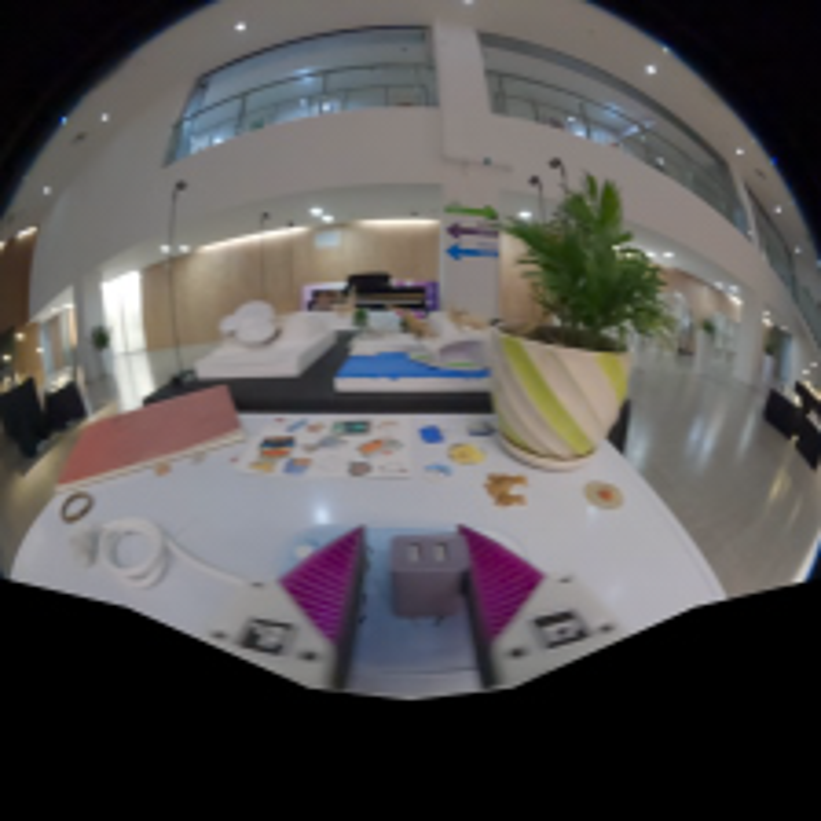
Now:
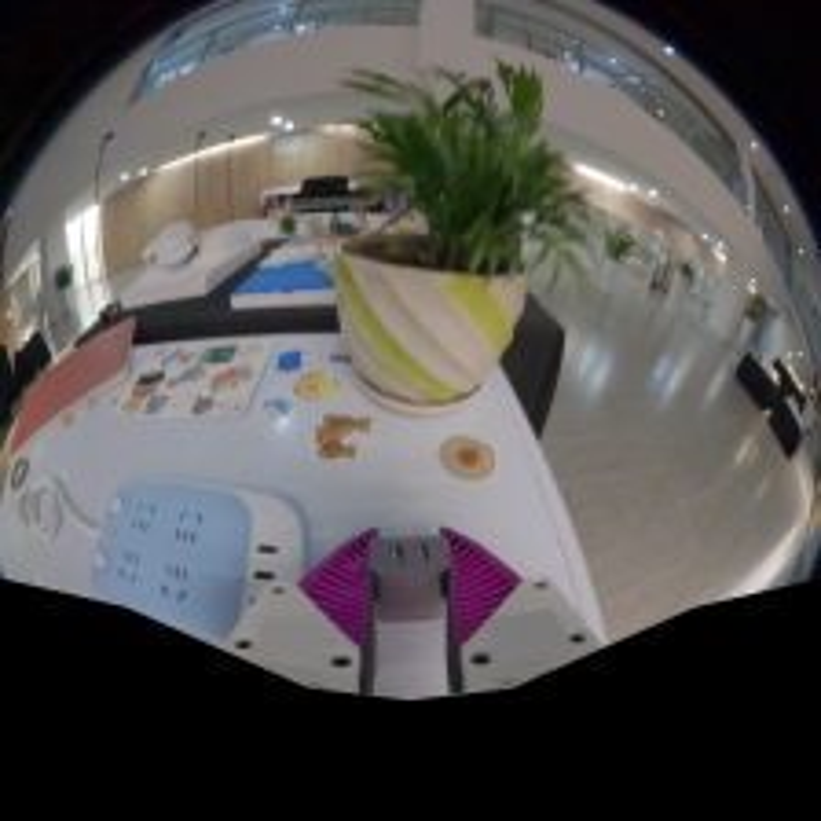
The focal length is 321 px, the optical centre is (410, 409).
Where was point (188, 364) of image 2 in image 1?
[321, 433]
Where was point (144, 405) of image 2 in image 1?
[281, 465]
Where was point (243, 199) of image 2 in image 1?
[286, 292]
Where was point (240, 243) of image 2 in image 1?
[319, 331]
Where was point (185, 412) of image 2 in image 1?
[339, 473]
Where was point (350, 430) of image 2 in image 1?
[512, 485]
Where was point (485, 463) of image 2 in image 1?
[617, 498]
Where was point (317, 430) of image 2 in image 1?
[485, 486]
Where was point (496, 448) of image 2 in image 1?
[622, 487]
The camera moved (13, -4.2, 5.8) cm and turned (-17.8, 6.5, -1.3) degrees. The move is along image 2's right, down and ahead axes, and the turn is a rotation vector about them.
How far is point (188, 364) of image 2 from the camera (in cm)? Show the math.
Same point in image 1: (321, 433)
Lens distortion: too large to triangulate
Depth by eye ≈ 35.8 cm
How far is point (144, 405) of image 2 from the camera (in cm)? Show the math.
Same point in image 1: (281, 465)
Lens distortion: too large to triangulate
Depth by eye ≈ 29.0 cm
